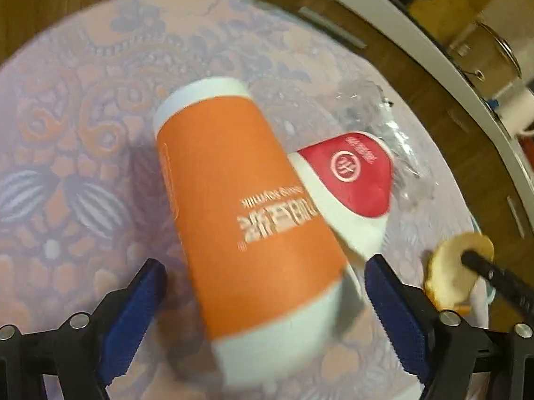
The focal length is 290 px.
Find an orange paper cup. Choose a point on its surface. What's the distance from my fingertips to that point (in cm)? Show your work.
Where the fingertips would meet: at (265, 259), depth ≈ 13.1 cm
Orange paper cup: at (247, 221), depth ≈ 9.8 cm
Forward = object depth − fingertip depth = 9.8 − 13.1 = -3.3 cm
Right of the fingertips ≈ -0.6 cm
Down from the fingertips ≈ -2.2 cm
Total distance = √(forward² + right² + down²) = √((-3.3)² + (-0.6)² + (-2.2)²) = 4.0 cm
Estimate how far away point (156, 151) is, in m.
0.15
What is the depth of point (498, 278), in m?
0.20
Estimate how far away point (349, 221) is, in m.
0.17
